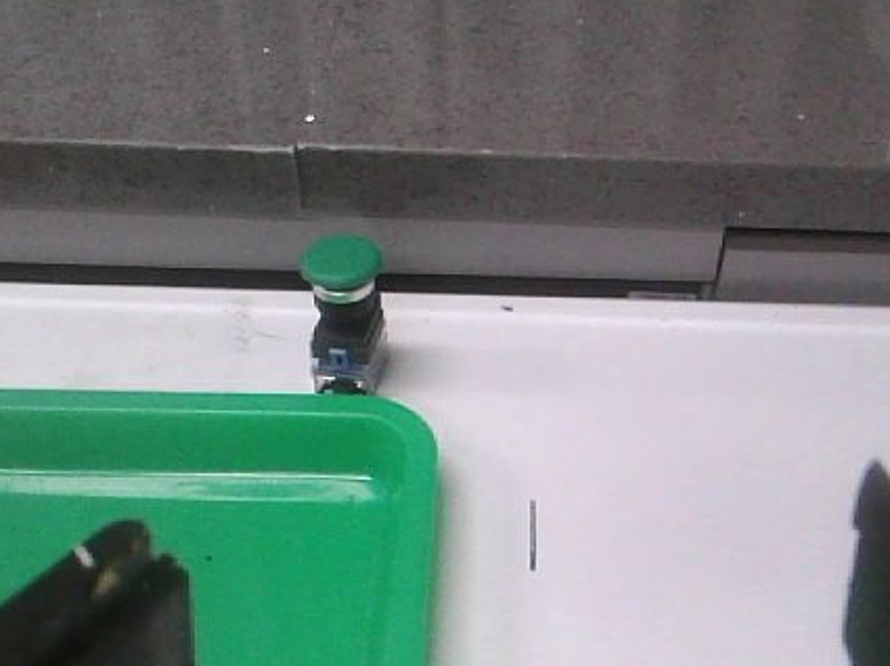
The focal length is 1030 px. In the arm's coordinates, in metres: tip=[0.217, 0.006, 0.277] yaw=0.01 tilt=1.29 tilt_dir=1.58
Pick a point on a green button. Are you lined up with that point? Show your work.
Green button: at (340, 260)
Where the gripper would land, going straight down: below the picture
Gap right in the picture: about -0.077 m
Gap up in the picture: about 0.324 m
Picture right, in the arm's axes = (cos(yaw), sin(yaw)) = (cos(0.01), sin(0.01)) = (1.000, 0.010)
Picture up, in the arm's axes = (-sin(yaw), cos(yaw)) = (-0.010, 1.000)
Move = gap right * picture right + gap up * picture up = -0.077 * (1.000, 0.010) + 0.324 * (-0.010, 1.000) = (-0.080, 0.323) m
New position = tip + move = (0.217, 0.006) + (-0.080, 0.323) = (0.137, 0.329) m
Distance to move = sqrt((-0.080)^2 + 0.323^2) = 0.333 m
Lined up (within 0.02 m)? 0.333 >= 0.02, so no
